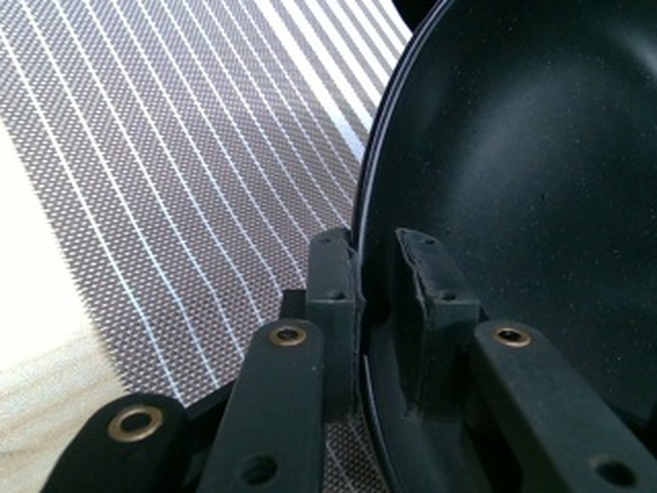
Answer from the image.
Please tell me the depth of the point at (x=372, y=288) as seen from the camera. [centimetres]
~11 centimetres.
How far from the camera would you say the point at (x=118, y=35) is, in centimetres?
~20 centimetres.
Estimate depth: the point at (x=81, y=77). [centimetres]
~18 centimetres.
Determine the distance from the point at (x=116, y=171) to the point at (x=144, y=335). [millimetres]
~64 millimetres.
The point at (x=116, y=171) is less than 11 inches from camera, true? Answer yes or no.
Yes.
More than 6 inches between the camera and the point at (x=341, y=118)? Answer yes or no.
Yes.
